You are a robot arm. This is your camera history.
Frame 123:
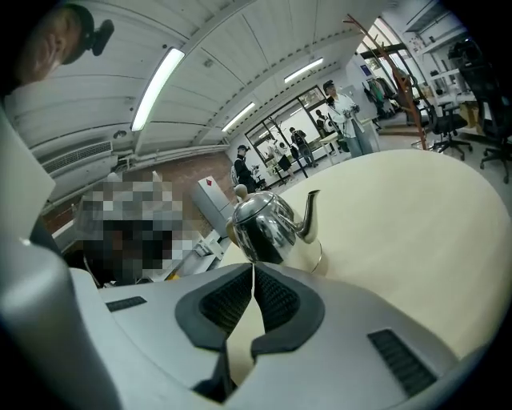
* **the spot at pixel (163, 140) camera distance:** 239 cm
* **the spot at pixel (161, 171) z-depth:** 254 cm
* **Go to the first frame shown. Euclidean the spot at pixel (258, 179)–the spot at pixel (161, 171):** 365 cm
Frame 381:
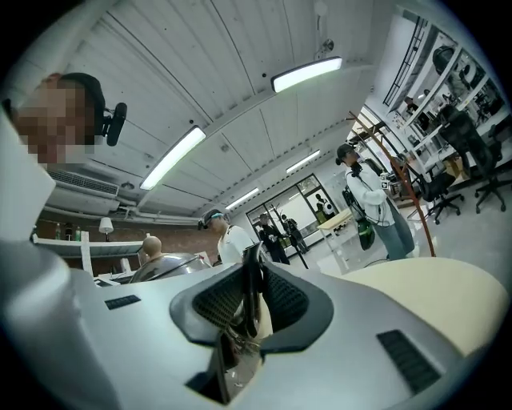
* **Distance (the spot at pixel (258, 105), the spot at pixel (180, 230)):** 354 cm
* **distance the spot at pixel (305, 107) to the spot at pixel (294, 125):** 48 cm
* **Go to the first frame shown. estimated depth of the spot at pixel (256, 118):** 423 cm
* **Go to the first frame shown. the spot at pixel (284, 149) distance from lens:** 332 cm
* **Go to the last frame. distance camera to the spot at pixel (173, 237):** 281 cm
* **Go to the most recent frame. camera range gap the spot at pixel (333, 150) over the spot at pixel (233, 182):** 82 cm
